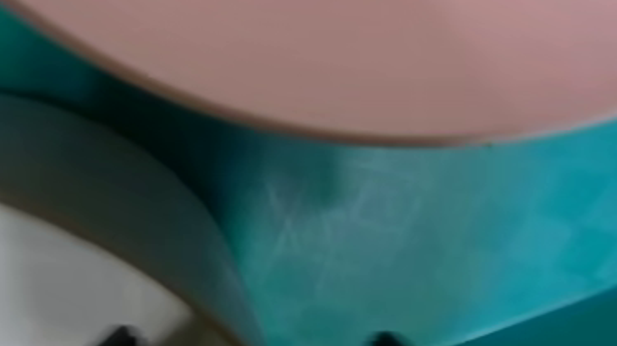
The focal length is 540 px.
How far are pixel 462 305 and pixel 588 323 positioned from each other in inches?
1.20

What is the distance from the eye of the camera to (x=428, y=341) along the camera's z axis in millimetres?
141

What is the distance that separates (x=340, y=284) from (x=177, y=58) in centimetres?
9.0

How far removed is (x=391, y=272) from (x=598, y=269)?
0.162ft

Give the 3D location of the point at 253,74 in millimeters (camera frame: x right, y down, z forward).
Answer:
(-5, -9, 50)

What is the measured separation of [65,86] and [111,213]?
0.149 feet

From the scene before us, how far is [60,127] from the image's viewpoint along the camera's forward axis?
0.084m

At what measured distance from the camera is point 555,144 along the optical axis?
11.4cm

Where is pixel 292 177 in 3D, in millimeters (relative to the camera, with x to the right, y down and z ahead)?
(-4, 1, 111)

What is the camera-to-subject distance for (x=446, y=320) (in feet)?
0.449

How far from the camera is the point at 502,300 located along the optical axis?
0.135m

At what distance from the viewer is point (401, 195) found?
0.116 m

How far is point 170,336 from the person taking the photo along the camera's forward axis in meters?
0.124

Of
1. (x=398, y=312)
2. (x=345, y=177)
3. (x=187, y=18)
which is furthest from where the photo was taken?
(x=398, y=312)

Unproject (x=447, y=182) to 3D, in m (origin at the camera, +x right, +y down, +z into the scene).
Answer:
(0.029, 0.002, 0.116)

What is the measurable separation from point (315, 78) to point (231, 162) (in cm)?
5.8

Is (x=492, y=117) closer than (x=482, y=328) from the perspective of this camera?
Yes

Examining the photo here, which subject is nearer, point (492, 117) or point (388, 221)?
point (492, 117)

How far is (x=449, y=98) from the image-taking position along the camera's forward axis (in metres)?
0.056

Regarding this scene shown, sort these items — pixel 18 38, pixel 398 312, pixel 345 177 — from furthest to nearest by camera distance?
1. pixel 398 312
2. pixel 345 177
3. pixel 18 38

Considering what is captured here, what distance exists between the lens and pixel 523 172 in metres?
0.116

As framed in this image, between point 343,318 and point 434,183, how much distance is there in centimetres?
4.2

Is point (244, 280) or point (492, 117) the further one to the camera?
point (244, 280)
